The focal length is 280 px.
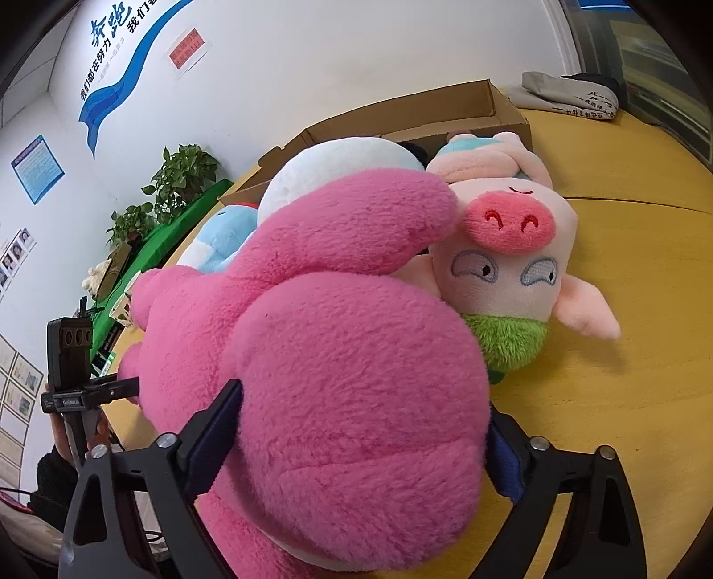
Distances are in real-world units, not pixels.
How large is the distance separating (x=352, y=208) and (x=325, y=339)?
0.051 m

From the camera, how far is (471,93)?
363 millimetres

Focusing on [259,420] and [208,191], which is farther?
[208,191]

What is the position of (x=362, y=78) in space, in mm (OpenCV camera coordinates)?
(36, -794, 710)

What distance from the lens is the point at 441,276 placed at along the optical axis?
0.132 m

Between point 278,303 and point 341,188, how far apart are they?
5.5cm

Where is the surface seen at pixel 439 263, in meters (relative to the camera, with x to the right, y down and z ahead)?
(0.044, -0.020, 0.131)

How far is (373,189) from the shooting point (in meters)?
0.101

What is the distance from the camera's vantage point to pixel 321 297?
0.092 m

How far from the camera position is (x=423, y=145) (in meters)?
0.227

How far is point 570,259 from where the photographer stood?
172 millimetres

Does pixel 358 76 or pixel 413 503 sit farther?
pixel 358 76

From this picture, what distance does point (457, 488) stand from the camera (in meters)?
0.064

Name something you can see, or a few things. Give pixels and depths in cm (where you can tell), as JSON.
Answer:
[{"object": "pink plush toy", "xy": [334, 356], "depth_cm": 8.3}, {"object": "open cardboard box", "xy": [424, 115], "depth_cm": 43.8}, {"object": "grey bag", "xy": [569, 98]}, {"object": "pig plush", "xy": [513, 267], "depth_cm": 10.9}]

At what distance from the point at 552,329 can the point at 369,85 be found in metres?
0.981

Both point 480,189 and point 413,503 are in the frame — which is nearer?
point 413,503

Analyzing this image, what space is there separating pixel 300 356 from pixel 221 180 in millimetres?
1527

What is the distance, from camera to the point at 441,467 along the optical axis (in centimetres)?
6.8
